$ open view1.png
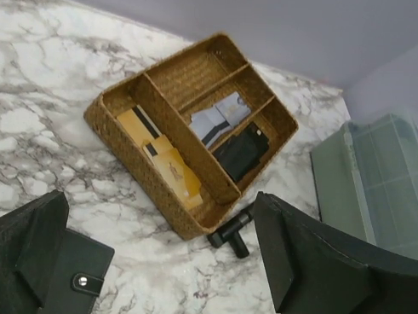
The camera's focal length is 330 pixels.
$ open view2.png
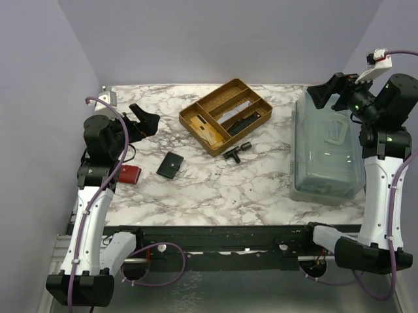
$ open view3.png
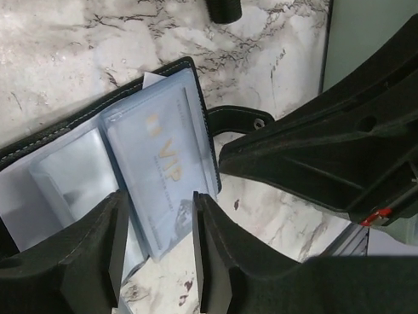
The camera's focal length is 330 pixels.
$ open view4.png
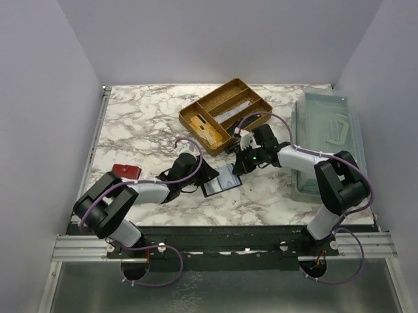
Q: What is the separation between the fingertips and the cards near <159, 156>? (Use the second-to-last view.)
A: 4 centimetres
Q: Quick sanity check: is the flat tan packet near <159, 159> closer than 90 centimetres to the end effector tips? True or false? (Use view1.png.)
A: true
